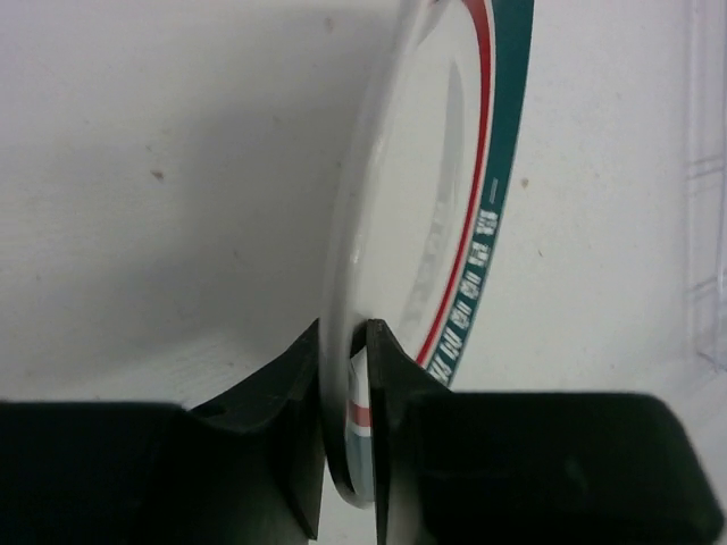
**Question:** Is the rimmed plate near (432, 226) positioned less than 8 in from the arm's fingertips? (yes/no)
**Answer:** Yes

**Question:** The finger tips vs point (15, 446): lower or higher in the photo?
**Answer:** Higher

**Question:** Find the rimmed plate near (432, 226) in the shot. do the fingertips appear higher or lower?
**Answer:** Lower

